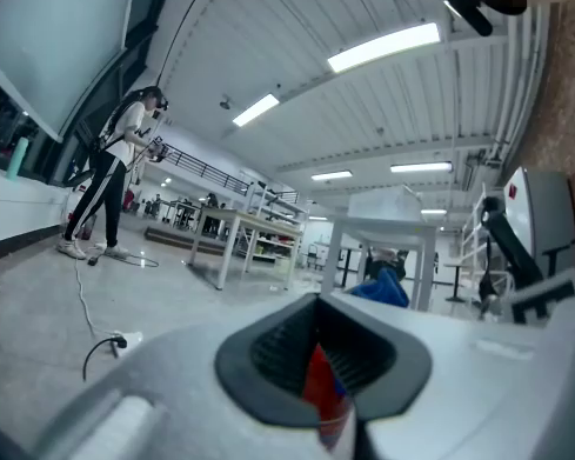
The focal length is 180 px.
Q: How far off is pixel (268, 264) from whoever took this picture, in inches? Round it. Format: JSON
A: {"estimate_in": 164}
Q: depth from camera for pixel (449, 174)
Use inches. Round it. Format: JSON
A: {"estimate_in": 110}
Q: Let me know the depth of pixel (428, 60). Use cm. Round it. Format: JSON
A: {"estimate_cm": 107}
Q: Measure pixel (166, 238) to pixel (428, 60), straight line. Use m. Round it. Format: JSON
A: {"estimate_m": 4.64}
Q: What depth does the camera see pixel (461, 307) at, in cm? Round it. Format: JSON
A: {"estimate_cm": 190}
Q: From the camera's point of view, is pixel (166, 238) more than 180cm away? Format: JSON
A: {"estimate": true}
